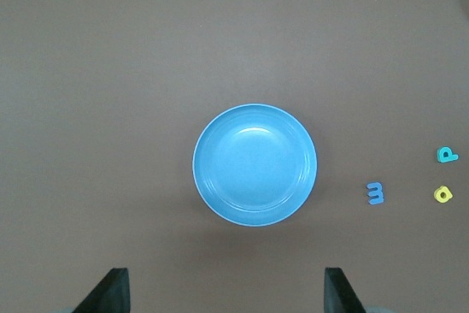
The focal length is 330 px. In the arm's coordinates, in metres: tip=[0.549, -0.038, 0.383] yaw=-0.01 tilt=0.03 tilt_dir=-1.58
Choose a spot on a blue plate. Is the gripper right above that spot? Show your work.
Blue plate: at (255, 156)
Going straight down, the gripper lands at: (242, 159)
Gap right in the image: about 0.020 m
Gap up in the image: about 0.004 m
Image right, in the arm's axes = (cos(yaw), sin(yaw)) = (cos(-0.01), sin(-0.01)) = (1.000, -0.010)
Image up, in the arm's axes = (-sin(yaw), cos(yaw)) = (0.010, 1.000)
Move = gap right * image right + gap up * image up = 0.020 * (1.000, -0.010) + 0.004 * (0.010, 1.000) = (0.020, 0.004) m
Target = tip + move = (0.549, -0.038) + (0.020, 0.004) = (0.569, -0.034) m
Length of the move = sqrt(0.020^2 + 0.004^2) = 0.02040 m
Lined up (within 0.02 m)? 0.02040 >= 0.02, so no
